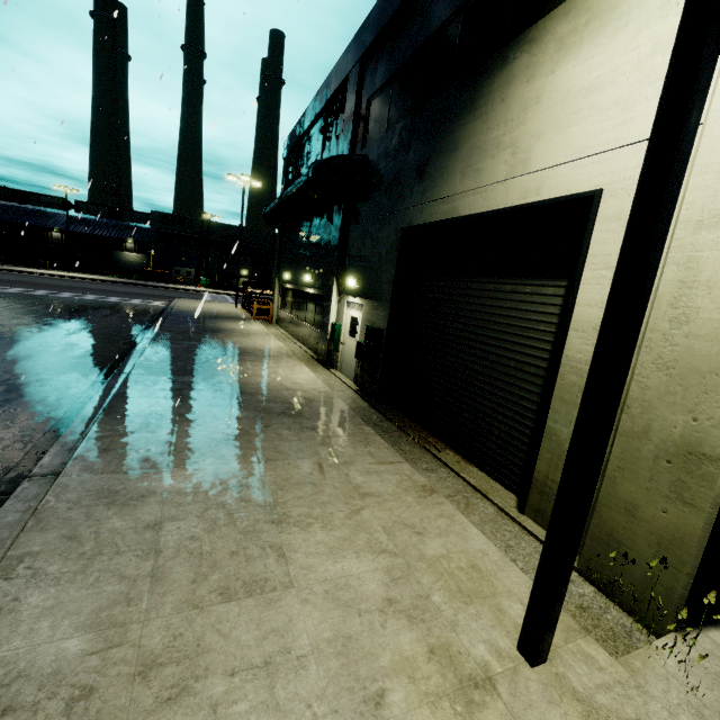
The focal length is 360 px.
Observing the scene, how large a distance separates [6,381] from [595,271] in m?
11.8

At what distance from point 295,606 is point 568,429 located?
390 centimetres

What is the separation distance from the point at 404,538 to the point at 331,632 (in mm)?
1529

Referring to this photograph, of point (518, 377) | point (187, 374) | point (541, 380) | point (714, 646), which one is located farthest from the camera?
point (187, 374)

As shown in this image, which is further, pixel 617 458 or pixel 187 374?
pixel 187 374

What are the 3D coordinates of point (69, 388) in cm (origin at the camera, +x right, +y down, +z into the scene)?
(-674, 66, 834)

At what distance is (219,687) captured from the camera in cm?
254

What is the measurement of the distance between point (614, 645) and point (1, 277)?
45.0 m

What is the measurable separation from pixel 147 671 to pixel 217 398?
6.03 metres

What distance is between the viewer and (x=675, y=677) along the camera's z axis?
10.1ft

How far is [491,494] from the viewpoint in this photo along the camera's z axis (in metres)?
5.81

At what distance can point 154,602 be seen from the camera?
123 inches

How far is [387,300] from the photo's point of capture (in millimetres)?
9516

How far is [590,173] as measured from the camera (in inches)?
183

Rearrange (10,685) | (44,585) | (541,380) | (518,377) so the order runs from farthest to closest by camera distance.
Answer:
(518,377), (541,380), (44,585), (10,685)

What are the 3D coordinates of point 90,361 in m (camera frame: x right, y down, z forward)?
(-7.95, 0.05, 10.62)

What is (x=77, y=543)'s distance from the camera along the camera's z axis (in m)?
3.62

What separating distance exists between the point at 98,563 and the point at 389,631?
2.80 m

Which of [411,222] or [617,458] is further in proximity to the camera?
[411,222]

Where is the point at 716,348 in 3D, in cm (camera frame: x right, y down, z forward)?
(325, -11, 329)

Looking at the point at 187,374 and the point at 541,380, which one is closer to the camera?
the point at 541,380

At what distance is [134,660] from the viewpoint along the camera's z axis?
8.66ft

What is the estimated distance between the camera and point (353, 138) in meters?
11.9
